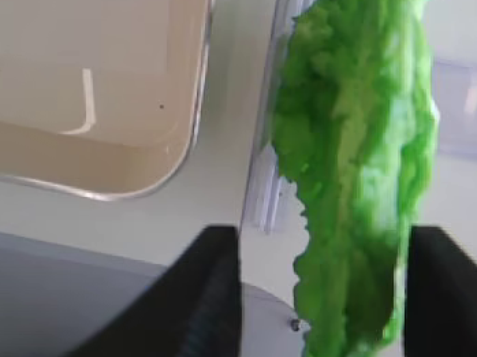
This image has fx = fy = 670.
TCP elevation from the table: 12.2 centimeters
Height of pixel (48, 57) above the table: 0.0 centimeters
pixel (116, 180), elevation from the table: 1.9 centimeters
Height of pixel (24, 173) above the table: 2.4 centimeters
